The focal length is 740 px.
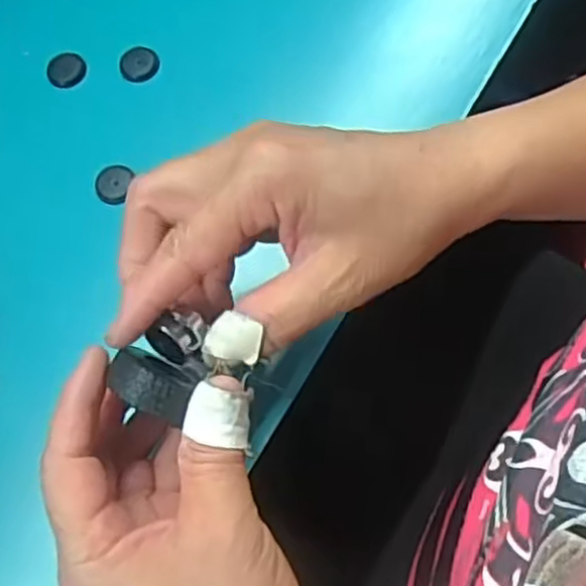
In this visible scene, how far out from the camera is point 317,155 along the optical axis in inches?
9.99

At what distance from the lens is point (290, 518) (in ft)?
1.679

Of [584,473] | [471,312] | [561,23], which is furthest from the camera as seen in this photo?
[561,23]

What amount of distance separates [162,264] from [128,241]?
2.5cm

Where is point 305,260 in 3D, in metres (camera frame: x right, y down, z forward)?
(0.004, -0.011, 0.261)

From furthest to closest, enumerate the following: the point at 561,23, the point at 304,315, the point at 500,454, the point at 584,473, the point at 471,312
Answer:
the point at 561,23, the point at 471,312, the point at 500,454, the point at 304,315, the point at 584,473

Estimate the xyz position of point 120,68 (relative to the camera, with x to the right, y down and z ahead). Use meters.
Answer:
(-0.095, -0.124, 0.416)

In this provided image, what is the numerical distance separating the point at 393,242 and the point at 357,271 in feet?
0.054

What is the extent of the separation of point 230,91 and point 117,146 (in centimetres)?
6.7

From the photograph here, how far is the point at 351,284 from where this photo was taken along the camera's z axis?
0.263 meters

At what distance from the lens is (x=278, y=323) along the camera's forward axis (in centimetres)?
26.2

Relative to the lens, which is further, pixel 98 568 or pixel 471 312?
pixel 471 312

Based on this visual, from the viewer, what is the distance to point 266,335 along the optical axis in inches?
10.42

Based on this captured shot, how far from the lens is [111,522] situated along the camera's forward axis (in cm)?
25.1

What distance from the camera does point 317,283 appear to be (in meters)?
0.261

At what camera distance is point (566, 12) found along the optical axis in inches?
30.23

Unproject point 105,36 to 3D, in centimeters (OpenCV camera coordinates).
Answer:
(-10.6, -14.4, 42.5)

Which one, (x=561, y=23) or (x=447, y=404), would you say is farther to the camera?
(x=561, y=23)

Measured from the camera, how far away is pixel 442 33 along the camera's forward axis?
0.401 m

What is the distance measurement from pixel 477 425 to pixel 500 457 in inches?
8.19

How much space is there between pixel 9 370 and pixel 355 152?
0.213m

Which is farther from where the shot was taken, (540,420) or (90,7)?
(90,7)

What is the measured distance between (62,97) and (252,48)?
0.109m
